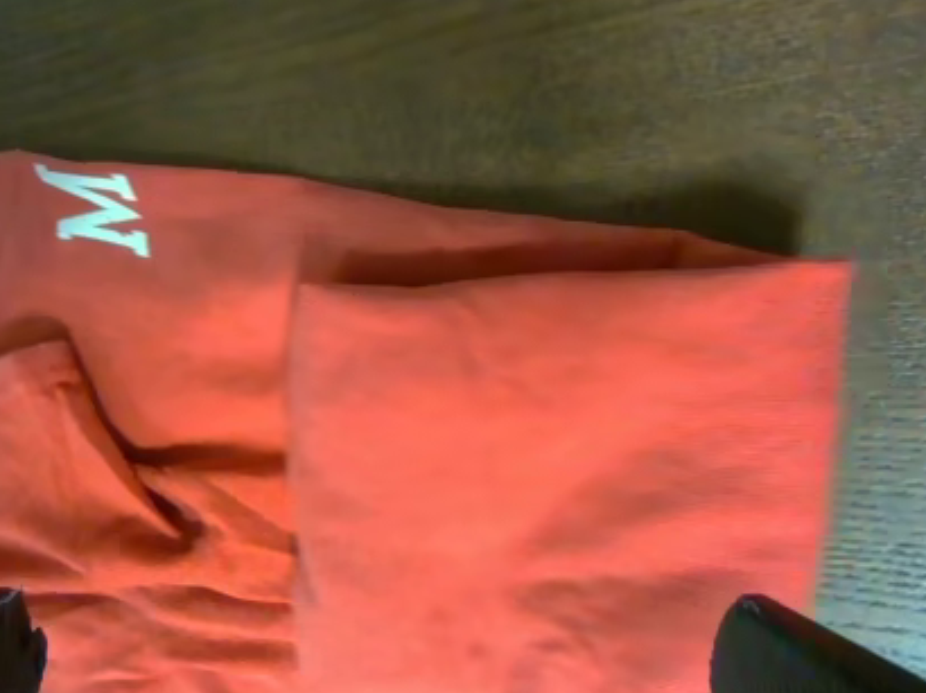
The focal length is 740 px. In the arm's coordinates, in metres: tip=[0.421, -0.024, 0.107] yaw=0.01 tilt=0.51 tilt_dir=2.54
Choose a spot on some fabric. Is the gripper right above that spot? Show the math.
Fabric: pixel (373, 452)
Going straight down, the gripper lands at: (543, 450)
Gap right in the picture ~ -0.046 m
Gap up in the picture ~ -0.006 m
Picture right, in the arm's axes = (cos(yaw), sin(yaw)) = (cos(0.01), sin(0.01)) = (1.000, 0.010)
Picture up, in the arm's axes = (-sin(yaw), cos(yaw)) = (-0.010, 1.000)
Move = gap right * picture right + gap up * picture up = -0.046 * (1.000, 0.010) + (-0.006) * (-0.010, 1.000) = (-0.046, -0.006) m
New position = tip + move = (0.421, -0.024) + (-0.046, -0.006) = (0.375, -0.030) m
Distance to move = sqrt((-0.046)**2 + (-0.006)**2) = 0.046 m
Lined up (within 0.02 m)? 0.046 >= 0.02, so no
